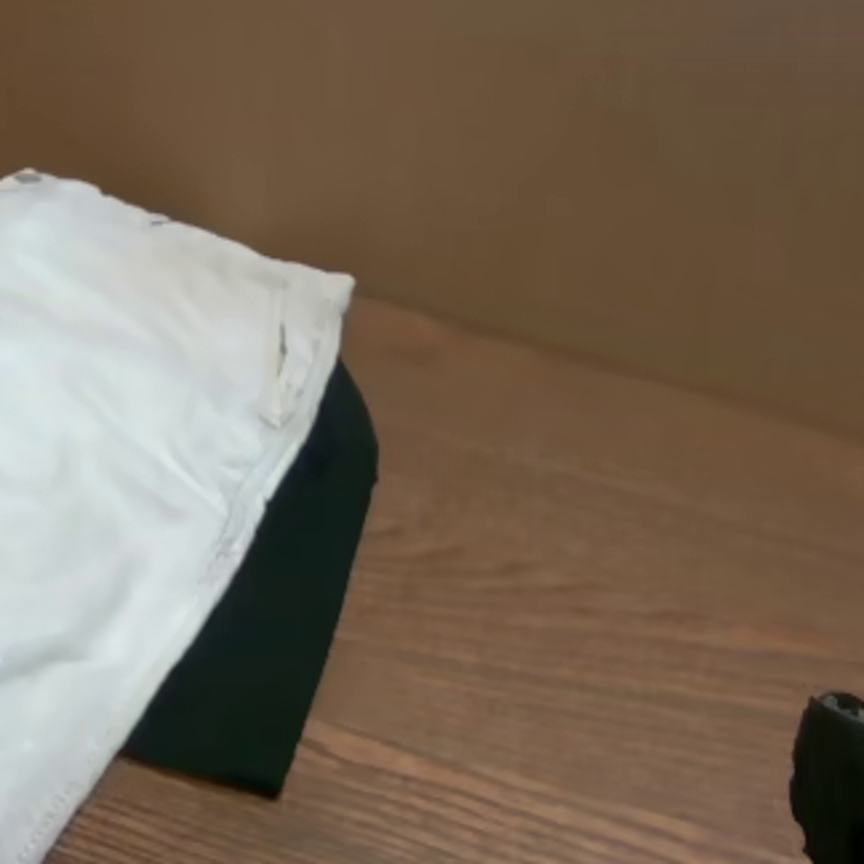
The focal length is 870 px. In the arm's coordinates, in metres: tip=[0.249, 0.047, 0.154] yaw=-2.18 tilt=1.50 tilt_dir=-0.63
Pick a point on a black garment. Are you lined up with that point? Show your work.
Black garment: pixel (217, 732)
Where the gripper would land if it went straight down: below the picture
Error right in the picture ≈ -0.020 m
Error up in the picture ≈ 0.128 m
Picture right, in the arm's axes = (cos(yaw), sin(yaw)) = (cos(-2.18), sin(-2.18)) = (-0.572, -0.820)
Picture up, in the arm's axes = (-sin(yaw), cos(yaw)) = (0.820, -0.572)
Move = error right * picture right + error up * picture up = -0.020 * (-0.572, -0.820) + 0.128 * (0.820, -0.572) = (0.116, -0.057) m
Goal = tip + move = (0.249, 0.047) + (0.116, -0.057) = (0.365, -0.010) m
Length of the move = sqrt(0.116^2 + (-0.057)^2) = 0.129 m
Lined up (within 0.02 m)? 0.129 >= 0.02, so no
